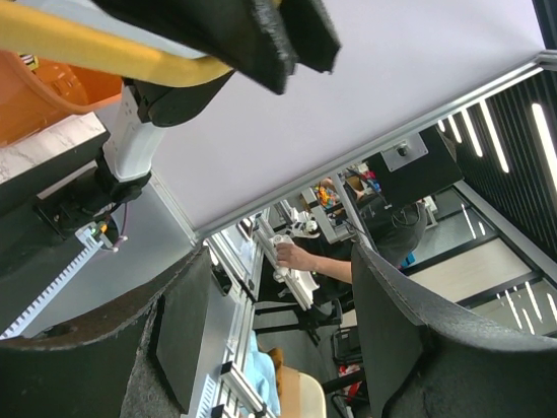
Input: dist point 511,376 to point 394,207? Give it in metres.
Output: 1.083
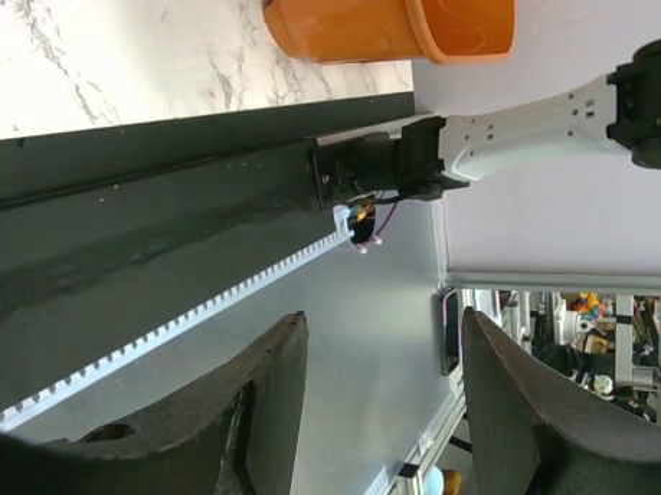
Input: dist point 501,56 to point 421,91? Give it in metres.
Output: 0.264
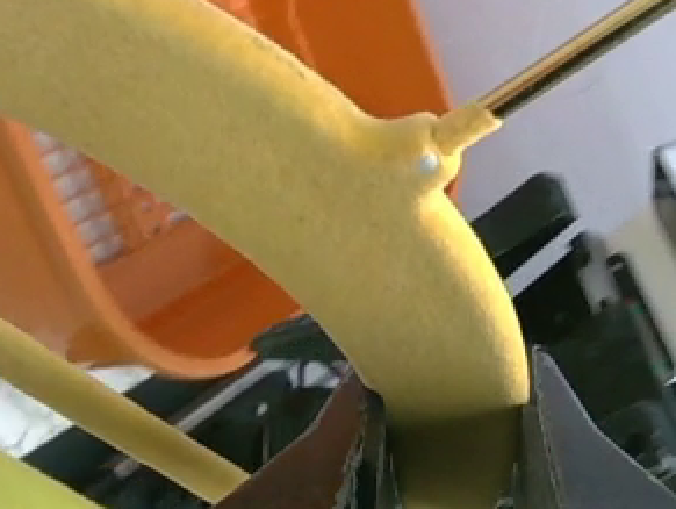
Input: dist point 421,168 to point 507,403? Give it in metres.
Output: 0.039
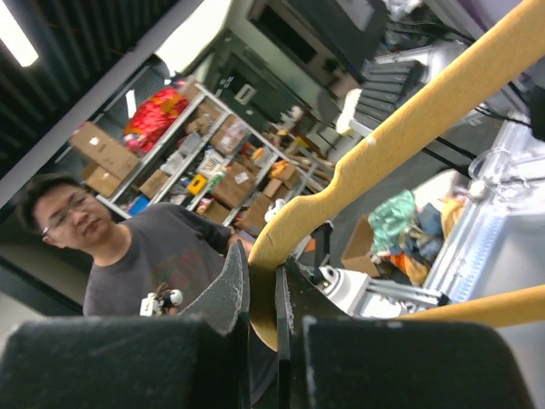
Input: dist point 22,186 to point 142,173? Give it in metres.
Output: 1.107
